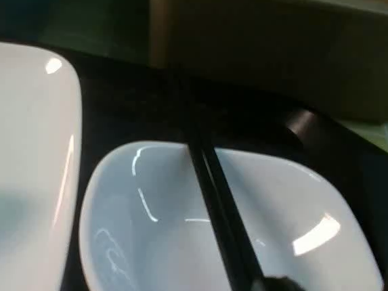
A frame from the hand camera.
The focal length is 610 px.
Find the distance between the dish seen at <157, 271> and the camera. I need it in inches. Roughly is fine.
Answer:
Approximately 10in.
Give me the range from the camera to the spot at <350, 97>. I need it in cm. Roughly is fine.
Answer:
Approximately 40cm.
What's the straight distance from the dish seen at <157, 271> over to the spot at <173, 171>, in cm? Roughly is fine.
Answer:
Approximately 5cm.
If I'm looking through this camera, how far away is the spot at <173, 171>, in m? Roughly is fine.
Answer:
Approximately 0.29m.
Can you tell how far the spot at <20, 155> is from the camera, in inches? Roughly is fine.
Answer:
Approximately 12in.
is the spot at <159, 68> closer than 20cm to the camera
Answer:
No.
